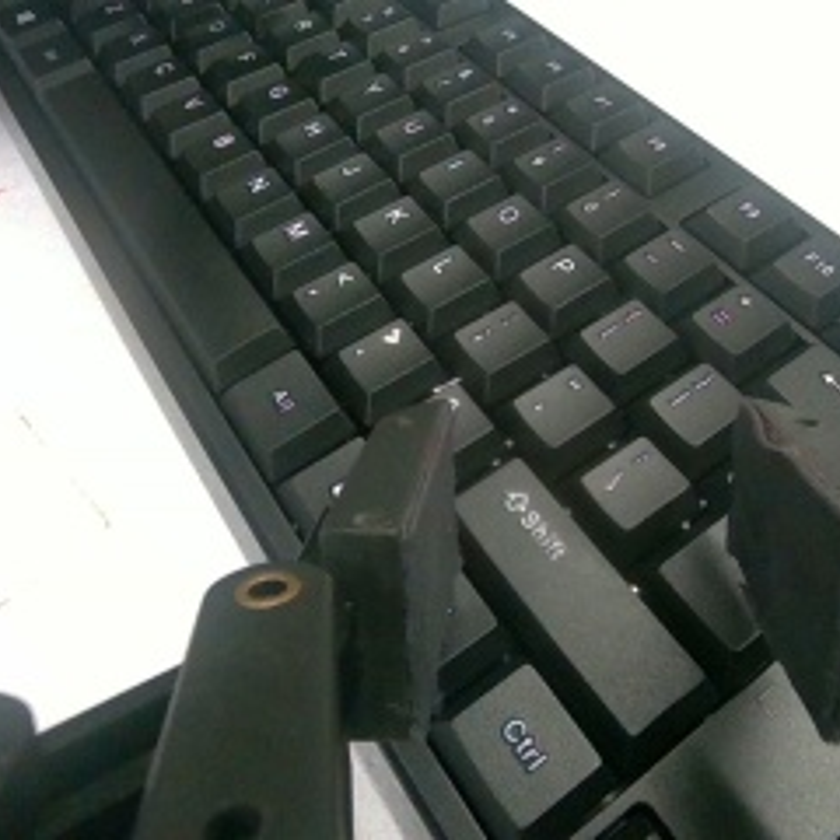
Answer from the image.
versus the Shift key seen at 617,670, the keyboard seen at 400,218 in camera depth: farther
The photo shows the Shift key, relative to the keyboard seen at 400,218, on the right.
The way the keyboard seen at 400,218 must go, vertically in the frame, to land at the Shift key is down.
